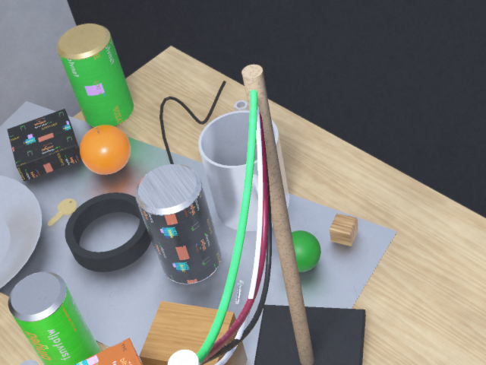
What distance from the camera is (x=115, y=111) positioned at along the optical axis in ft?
3.450

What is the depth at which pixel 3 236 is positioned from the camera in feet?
3.174

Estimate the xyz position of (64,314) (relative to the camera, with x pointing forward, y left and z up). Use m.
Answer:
(0.741, 0.158, -0.117)

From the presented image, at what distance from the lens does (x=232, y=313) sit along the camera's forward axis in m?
0.753

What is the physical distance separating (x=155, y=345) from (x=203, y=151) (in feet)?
0.722

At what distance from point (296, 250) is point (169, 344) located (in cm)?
17.4

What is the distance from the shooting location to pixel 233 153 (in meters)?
0.943

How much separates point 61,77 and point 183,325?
0.790m

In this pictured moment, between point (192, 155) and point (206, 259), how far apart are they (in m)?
0.191

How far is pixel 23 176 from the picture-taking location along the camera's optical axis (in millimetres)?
1024

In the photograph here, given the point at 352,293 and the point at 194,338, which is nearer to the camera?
the point at 194,338

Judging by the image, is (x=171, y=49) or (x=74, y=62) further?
(x=171, y=49)

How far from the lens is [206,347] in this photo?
0.424m

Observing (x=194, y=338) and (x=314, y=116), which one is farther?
(x=314, y=116)

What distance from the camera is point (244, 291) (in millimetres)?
868

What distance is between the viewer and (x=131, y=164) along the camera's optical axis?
1020 mm

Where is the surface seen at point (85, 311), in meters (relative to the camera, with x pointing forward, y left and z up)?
(0.883, 0.166, -0.136)

